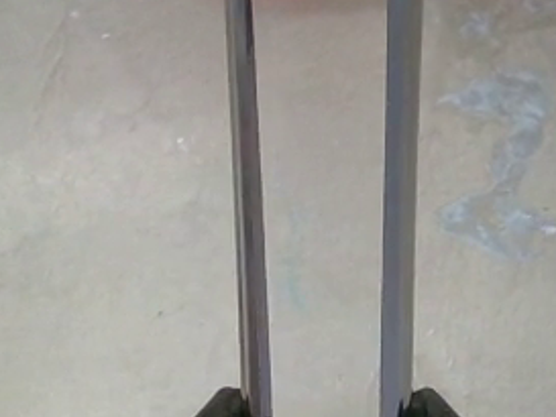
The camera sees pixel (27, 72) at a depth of 28 cm.
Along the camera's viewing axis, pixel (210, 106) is 27 cm out.
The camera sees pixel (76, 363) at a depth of 30 cm.
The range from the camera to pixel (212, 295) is 28 cm.
